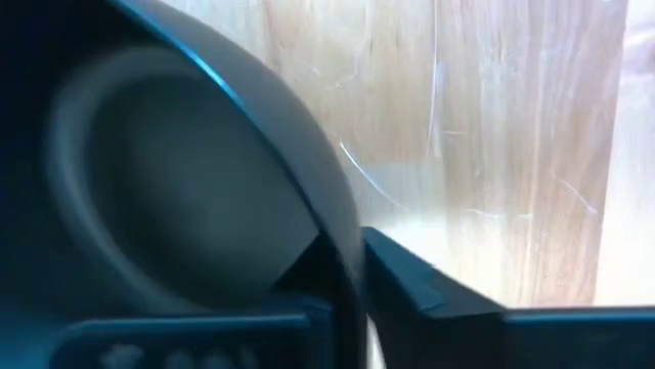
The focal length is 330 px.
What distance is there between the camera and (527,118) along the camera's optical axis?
0.09 meters

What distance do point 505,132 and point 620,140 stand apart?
29mm

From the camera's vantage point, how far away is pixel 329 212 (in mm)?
71

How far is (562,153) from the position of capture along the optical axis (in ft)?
0.31

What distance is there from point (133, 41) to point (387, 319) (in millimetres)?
113

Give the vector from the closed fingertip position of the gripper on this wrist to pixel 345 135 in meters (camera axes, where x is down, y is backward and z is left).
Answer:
(-0.034, -0.001, 0.004)

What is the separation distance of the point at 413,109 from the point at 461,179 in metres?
0.03

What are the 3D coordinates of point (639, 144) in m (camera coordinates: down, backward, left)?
(-0.010, -0.088, -0.083)

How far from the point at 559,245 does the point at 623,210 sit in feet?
0.06

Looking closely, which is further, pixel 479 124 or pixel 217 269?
pixel 217 269

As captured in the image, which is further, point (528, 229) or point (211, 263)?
point (211, 263)

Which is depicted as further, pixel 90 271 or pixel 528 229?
pixel 90 271

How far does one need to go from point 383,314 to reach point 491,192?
5.2cm

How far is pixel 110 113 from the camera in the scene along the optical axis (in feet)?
0.41

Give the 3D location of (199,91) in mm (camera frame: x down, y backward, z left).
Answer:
(-32, -116, 44)

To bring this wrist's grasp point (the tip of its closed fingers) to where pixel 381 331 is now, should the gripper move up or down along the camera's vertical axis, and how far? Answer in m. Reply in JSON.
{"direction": "down", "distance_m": 0.019}

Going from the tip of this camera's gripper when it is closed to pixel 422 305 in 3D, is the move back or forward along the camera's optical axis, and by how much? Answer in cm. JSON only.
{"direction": "back", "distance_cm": 4.6}

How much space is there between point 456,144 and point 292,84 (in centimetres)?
5.5

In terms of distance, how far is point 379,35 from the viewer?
9.6cm

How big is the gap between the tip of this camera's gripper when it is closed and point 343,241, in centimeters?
3.6

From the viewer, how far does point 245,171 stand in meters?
0.13

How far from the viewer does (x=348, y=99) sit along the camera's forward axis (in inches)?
4.14

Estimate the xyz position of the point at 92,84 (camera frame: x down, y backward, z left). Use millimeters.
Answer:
(-35, -118, 83)

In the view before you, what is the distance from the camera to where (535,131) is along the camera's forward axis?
0.09m

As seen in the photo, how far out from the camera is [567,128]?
0.09 m
